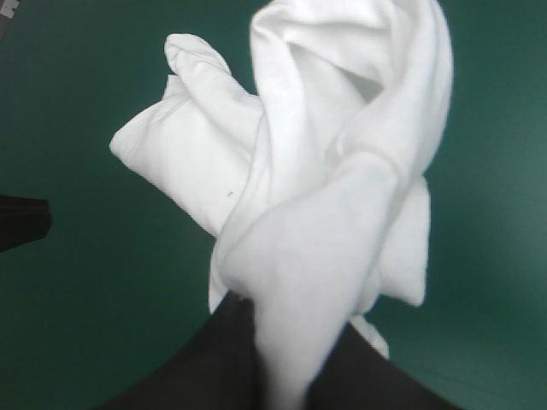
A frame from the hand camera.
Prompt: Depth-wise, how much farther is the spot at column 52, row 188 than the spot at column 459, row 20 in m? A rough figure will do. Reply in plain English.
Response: Seen from the camera, the spot at column 52, row 188 lies further off than the spot at column 459, row 20 by about 0.20 m.

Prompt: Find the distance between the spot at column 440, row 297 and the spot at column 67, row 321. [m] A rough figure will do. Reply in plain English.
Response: The segment joining the spot at column 440, row 297 and the spot at column 67, row 321 has a length of 0.36 m.

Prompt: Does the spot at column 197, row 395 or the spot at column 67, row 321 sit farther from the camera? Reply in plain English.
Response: In terms of distance to the camera, between the spot at column 197, row 395 and the spot at column 67, row 321 the larger belongs to the spot at column 67, row 321.

